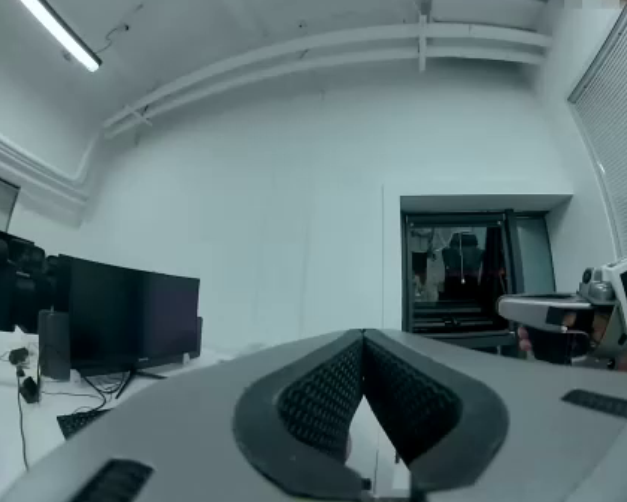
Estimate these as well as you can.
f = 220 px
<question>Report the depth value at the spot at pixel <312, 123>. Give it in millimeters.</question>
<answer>The depth is 1584 millimeters.</answer>
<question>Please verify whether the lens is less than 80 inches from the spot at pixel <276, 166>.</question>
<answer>yes</answer>
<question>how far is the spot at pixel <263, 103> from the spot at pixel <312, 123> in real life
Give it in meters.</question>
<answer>It comes to 0.631 meters.</answer>
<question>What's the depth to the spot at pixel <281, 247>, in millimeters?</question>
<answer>It's roughly 1466 millimeters from the lens.</answer>
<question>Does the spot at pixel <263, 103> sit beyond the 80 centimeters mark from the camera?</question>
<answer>yes</answer>
